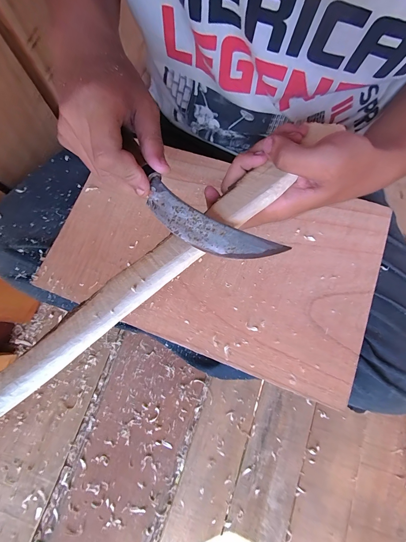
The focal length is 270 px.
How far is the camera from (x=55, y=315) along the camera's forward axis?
0.494 m

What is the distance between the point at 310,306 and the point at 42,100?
0.435 m

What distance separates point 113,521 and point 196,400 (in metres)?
0.213

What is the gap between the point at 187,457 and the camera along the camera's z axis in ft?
1.449

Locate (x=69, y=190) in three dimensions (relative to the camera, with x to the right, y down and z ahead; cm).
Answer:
(-16.3, -9.8, 33.5)

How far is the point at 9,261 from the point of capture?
1.036 ft

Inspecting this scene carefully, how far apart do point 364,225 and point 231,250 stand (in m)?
0.181

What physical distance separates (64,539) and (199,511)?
0.688ft

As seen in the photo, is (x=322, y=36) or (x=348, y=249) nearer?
(x=322, y=36)

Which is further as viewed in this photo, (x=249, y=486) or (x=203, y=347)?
(x=249, y=486)

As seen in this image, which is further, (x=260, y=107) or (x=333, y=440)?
(x=333, y=440)

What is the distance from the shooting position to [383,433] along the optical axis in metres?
0.450

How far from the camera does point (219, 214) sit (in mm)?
203

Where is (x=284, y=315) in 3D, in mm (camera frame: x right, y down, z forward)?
(79, 43, 263)

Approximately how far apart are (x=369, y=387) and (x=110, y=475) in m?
0.414

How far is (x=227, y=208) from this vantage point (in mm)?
205

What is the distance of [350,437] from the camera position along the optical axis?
45.2cm

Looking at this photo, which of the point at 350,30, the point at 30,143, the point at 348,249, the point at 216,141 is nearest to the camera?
the point at 350,30

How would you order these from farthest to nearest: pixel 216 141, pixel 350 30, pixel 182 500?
pixel 182 500 > pixel 216 141 > pixel 350 30

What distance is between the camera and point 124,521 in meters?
0.423

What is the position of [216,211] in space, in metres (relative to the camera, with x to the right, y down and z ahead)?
(0.010, -0.045, 0.208)

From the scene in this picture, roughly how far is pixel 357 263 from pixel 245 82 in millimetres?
213

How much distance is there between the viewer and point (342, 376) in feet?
0.811
